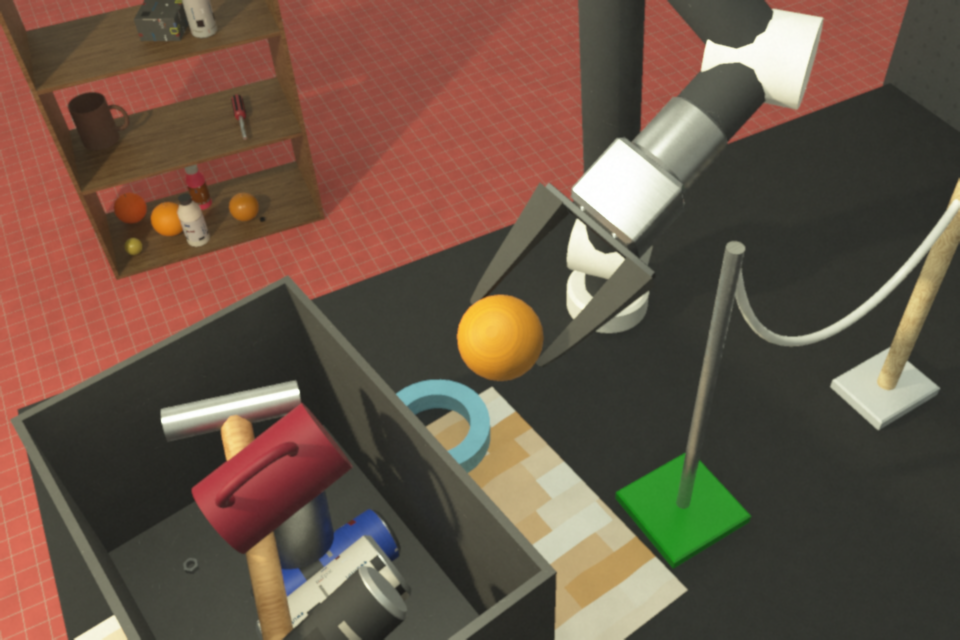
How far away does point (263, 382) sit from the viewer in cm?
94.7

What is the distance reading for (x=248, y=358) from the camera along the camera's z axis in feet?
3.00

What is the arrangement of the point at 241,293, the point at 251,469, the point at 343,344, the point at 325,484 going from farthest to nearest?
the point at 241,293 > the point at 343,344 > the point at 325,484 > the point at 251,469

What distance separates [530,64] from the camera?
2.82 meters

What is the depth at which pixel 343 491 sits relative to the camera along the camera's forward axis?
0.99 meters

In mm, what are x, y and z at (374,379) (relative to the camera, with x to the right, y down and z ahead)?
(-87, 49, 806)

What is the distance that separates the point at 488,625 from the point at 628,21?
0.48 metres

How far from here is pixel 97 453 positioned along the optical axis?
34.11 inches

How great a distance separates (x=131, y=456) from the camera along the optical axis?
89.5 centimetres

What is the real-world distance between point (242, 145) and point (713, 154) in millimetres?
1612

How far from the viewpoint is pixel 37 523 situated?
1.86m

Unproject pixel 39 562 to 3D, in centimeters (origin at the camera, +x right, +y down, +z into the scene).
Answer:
(-81.2, 44.7, 180.0)

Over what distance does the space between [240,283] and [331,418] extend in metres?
1.34

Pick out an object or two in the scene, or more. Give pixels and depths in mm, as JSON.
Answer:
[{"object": "mug", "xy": [271, 479], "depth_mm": 753}]

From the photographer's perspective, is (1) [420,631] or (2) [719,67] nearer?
(2) [719,67]

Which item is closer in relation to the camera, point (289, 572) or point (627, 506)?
point (289, 572)

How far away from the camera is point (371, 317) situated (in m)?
1.15

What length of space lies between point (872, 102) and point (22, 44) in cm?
158.2
